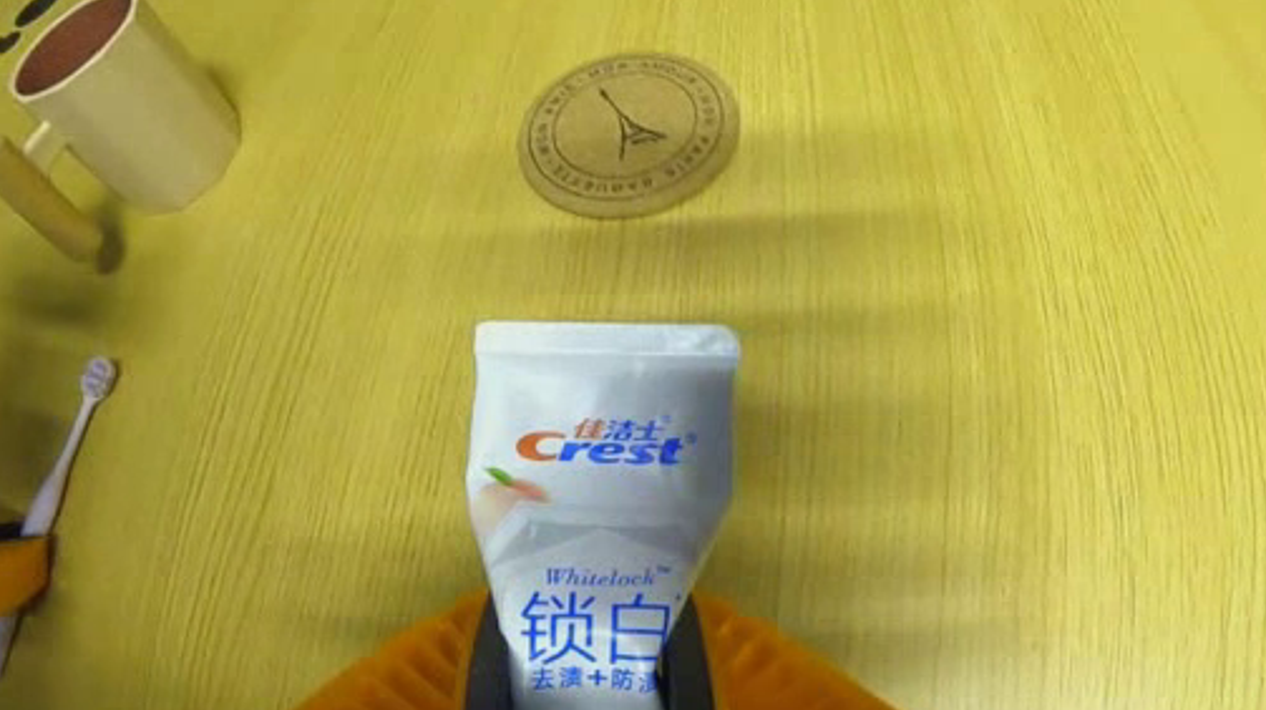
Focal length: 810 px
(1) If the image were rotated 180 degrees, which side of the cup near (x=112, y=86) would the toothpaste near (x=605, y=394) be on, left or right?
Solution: Left.
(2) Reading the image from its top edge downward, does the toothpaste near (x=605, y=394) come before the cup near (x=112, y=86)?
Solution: No.
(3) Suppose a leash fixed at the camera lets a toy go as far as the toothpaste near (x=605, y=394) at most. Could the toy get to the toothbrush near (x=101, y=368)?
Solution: No.
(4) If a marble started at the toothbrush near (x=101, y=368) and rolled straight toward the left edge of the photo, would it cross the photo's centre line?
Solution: No.
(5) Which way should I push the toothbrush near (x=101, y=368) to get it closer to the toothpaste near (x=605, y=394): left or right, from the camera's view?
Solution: Right.
